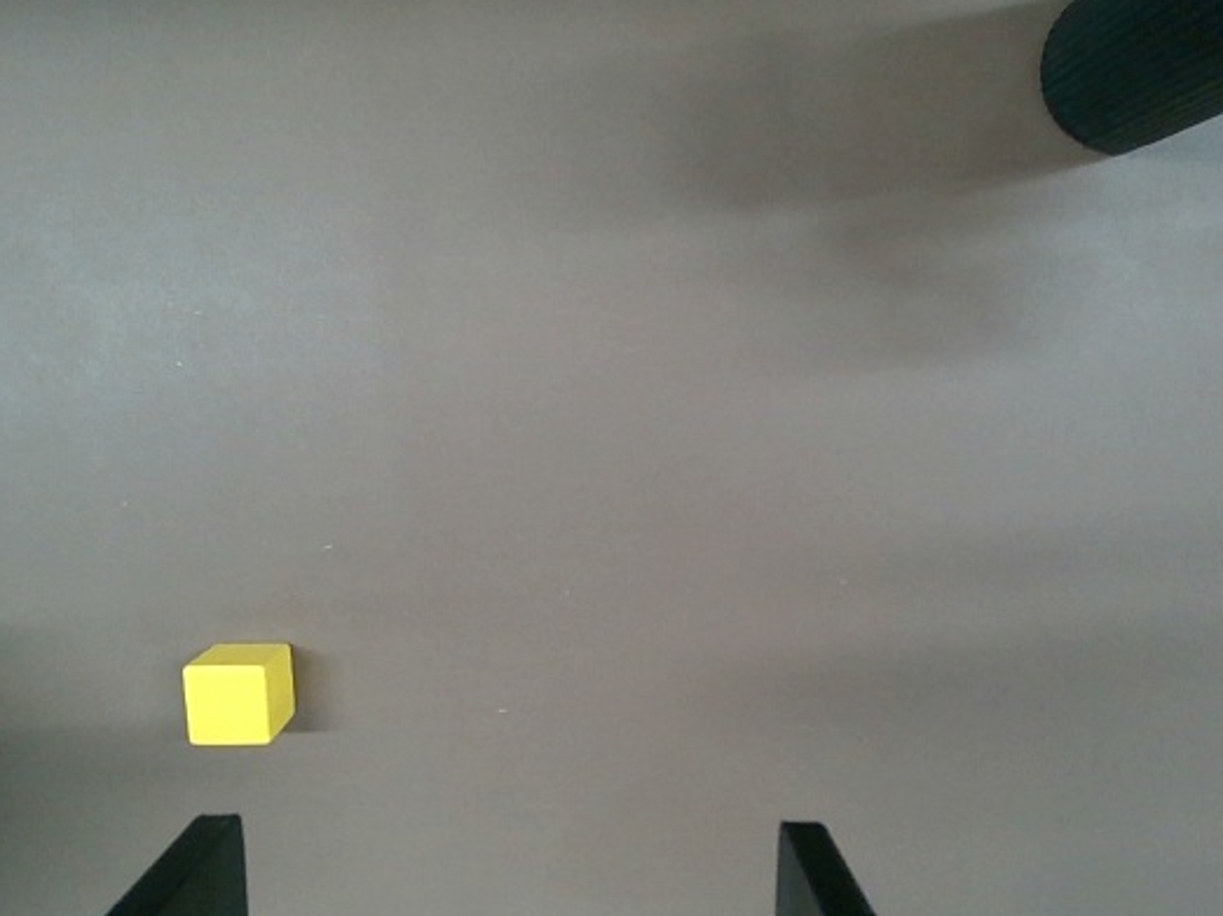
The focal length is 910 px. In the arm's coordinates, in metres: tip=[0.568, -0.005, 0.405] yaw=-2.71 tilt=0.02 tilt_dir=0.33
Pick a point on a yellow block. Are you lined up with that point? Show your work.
Yellow block: at (237, 685)
Where the gripper would land: (569, 536)
Error right in the picture ≈ -0.195 m
Error up in the picture ≈ -0.079 m
Picture right, in the arm's axes = (cos(yaw), sin(yaw)) = (cos(-2.71), sin(-2.71)) = (-0.908, -0.418)
Picture up, in the arm's axes = (-sin(yaw), cos(yaw)) = (0.418, -0.908)
Move = error right * picture right + error up * picture up = -0.195 * (-0.908, -0.418) + (-0.079) * (0.418, -0.908) = (0.144, 0.153) m
Goal = tip + move = (0.568, -0.005) + (0.144, 0.153) = (0.712, 0.148) m
Distance to move = sqrt(0.144^2 + 0.153^2) = 0.210 m
Lined up (within 0.02 m)? 0.210 >= 0.02, so no
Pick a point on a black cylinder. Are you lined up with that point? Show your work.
Black cylinder: at (1179, 36)
Where the gripper would land: (569, 536)
Error right in the picture ≈ 0.275 m
Error up in the picture ≈ 0.238 m
Picture right, in the arm's axes = (cos(yaw), sin(yaw)) = (cos(-2.71), sin(-2.71)) = (-0.908, -0.418)
Picture up, in the arm's axes = (-sin(yaw), cos(yaw)) = (0.418, -0.908)
Move = error right * picture right + error up * picture up = 0.275 * (-0.908, -0.418) + 0.238 * (0.418, -0.908) = (-0.150, -0.331) m
Goal = tip + move = (0.568, -0.005) + (-0.150, -0.331) = (0.418, -0.336) m
Distance to move = sqrt((-0.150)^2 + (-0.331)^2) = 0.363 m
Lined up (within 0.02 m)? 0.363 >= 0.02, so no
